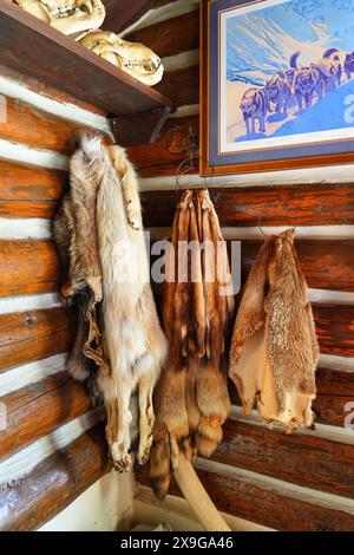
depth at the light cream fur at (126, 304) ... 1.45 m
the animal skull at (125, 56) distance from lens ... 1.47 m
the fox pelt tail at (169, 430)–the spot at pixel (87, 424) distance ... 0.30 m
depth at the spot at pixel (33, 181) ... 1.45 m
